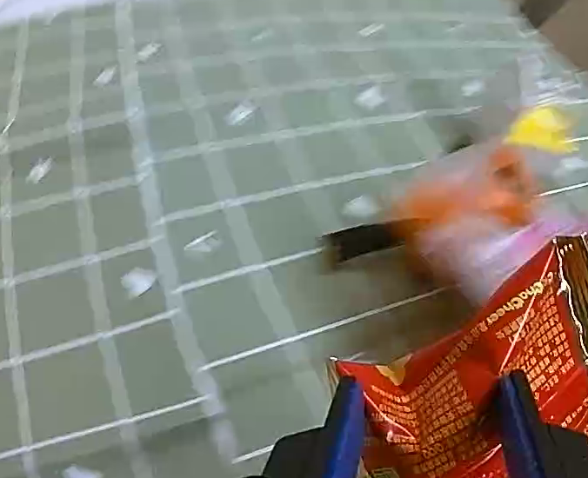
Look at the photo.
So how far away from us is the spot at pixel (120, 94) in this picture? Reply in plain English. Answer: The spot at pixel (120, 94) sits 35.1 centimeters from the camera.
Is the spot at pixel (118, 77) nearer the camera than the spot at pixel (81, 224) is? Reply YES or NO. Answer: NO
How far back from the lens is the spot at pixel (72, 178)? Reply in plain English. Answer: The depth at the spot at pixel (72, 178) is 30.1 centimeters.
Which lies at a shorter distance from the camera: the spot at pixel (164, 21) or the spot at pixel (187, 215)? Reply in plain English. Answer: Of the spot at pixel (164, 21) and the spot at pixel (187, 215), nearest the camera position is the spot at pixel (187, 215).
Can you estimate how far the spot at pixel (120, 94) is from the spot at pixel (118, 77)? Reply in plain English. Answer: The real-world distance between the spot at pixel (118, 77) and the spot at pixel (120, 94) is approximately 2.0 centimeters.
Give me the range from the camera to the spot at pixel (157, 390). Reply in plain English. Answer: Seen from the camera, the spot at pixel (157, 390) lies at a depth of 23.3 centimeters.
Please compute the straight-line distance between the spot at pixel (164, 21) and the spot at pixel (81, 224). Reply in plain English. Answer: As the crow flies, the spot at pixel (164, 21) to the spot at pixel (81, 224) is 21.5 centimeters.
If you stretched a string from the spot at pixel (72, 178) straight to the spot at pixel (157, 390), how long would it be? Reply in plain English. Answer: A string stretched from the spot at pixel (72, 178) to the spot at pixel (157, 390) would measure 14.2 centimeters.
